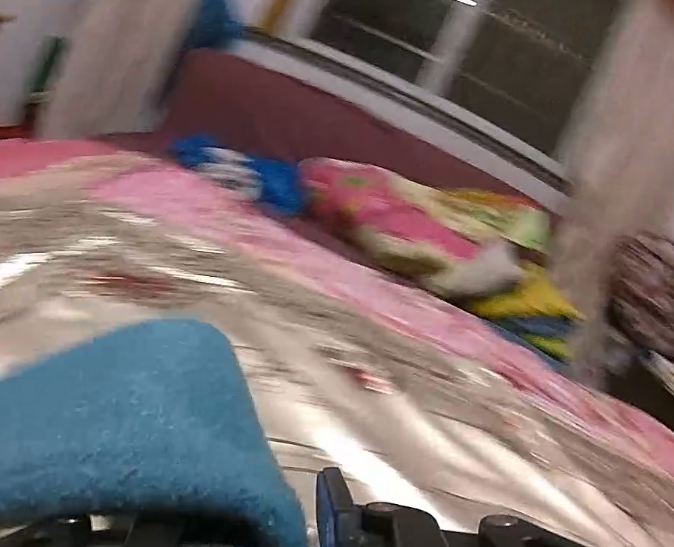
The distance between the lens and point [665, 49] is 1.84 metres.
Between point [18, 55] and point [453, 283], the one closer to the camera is point [453, 283].
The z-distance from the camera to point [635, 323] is 1.76 metres.
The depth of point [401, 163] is 1.98 metres.
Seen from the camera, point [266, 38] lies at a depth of 2.12 metres.
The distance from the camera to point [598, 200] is 1.92 metres.
